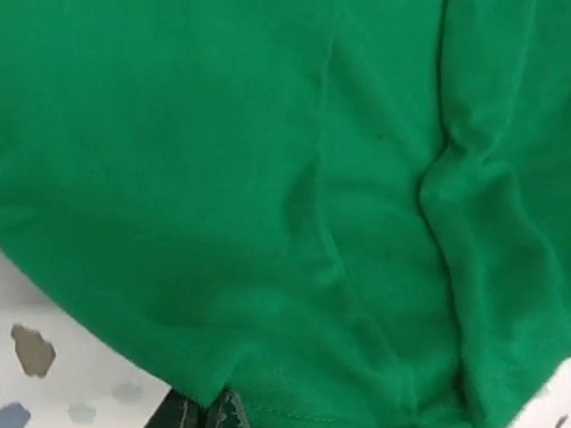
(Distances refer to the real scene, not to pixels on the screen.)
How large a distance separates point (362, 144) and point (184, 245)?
7.7 centimetres

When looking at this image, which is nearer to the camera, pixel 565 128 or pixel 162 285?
pixel 162 285

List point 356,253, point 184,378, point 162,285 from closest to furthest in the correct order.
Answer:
point 184,378 → point 162,285 → point 356,253

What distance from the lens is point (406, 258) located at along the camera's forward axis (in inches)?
9.39

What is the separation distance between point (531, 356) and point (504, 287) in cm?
2.5

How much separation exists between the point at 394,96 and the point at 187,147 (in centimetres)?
8.0

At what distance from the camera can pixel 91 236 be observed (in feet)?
0.602

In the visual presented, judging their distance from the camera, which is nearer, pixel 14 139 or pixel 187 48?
pixel 14 139

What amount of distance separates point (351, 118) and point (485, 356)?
91 millimetres

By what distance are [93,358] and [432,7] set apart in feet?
0.544

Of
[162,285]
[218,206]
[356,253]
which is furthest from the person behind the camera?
[356,253]

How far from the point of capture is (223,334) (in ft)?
0.595

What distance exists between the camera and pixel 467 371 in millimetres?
211

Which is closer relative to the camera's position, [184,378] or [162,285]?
[184,378]

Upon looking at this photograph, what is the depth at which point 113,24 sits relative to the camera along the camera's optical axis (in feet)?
0.605

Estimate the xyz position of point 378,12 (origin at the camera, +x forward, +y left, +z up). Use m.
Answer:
(0.229, -0.030, 0.066)

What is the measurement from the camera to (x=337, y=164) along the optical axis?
233 millimetres

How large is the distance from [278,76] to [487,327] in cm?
10.4

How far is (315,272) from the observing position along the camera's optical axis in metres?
0.216

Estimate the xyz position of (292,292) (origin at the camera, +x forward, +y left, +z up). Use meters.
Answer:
(0.207, -0.002, -0.025)

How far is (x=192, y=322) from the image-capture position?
0.184 metres

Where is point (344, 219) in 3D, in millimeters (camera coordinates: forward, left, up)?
(233, -20, -2)

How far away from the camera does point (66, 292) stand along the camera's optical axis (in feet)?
0.569
